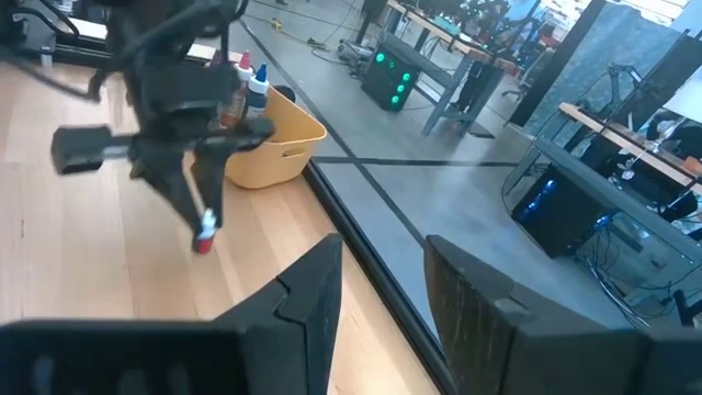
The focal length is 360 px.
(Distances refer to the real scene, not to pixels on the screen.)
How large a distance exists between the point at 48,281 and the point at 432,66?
11.061 ft

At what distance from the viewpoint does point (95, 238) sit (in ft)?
1.078

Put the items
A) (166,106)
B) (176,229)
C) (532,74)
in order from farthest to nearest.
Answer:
(532,74) → (176,229) → (166,106)

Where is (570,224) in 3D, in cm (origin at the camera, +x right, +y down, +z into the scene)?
(150.2, 20.2, 240.3)

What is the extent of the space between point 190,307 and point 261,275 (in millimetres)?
77

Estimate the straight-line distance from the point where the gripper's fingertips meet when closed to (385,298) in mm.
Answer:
321

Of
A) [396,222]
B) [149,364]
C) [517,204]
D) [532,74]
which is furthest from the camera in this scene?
[532,74]

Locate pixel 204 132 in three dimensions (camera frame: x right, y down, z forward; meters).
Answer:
(-0.126, -0.054, 0.307)

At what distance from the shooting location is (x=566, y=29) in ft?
12.007

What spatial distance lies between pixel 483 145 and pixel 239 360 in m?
4.223

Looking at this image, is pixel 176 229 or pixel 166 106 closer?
pixel 166 106

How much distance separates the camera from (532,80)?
392.0 centimetres

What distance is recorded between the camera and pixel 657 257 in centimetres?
238.0

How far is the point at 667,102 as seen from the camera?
2.584 meters

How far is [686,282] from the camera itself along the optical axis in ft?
7.606

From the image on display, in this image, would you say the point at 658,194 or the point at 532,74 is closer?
the point at 658,194

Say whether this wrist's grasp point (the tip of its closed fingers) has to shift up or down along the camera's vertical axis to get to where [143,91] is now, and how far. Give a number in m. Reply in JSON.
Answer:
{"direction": "up", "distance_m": 0.100}

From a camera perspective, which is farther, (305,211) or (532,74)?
(532,74)

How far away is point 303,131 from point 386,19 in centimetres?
365.5

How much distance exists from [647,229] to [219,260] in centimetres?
281.0

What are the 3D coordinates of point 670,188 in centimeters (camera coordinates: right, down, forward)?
(204.9, -4.1, 225.0)

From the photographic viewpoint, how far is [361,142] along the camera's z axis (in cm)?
278.6

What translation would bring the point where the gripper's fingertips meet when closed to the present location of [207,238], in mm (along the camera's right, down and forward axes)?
(-141, 22, 216)

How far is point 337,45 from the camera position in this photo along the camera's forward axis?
4.260 metres

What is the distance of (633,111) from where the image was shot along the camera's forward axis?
255.5 cm

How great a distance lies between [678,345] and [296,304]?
0.170 feet

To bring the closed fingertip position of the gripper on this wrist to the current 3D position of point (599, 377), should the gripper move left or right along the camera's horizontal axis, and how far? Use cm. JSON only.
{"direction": "right", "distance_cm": 1.9}
